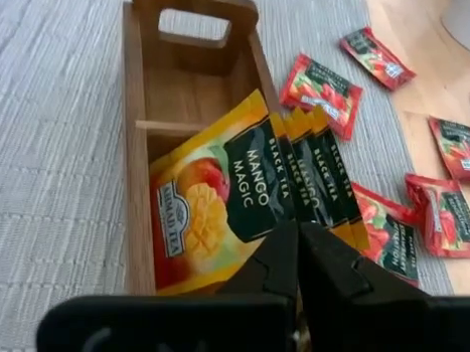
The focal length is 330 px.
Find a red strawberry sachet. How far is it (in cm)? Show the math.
Position in the image: (317, 86)
Edges: (289, 77), (356, 115)
Span in pixels = √((356 - 289)² + (115 - 77)²) = 77 px
Physical span ≈ 6.4 cm
Depth = focal length × physical span / span in pixels = 330 × 6.4 / 77 = 27.4 cm
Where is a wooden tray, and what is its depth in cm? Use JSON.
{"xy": [192, 75], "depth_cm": 21.7}
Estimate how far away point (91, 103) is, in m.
0.191
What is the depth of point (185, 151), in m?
0.149
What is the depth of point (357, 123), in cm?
27.6
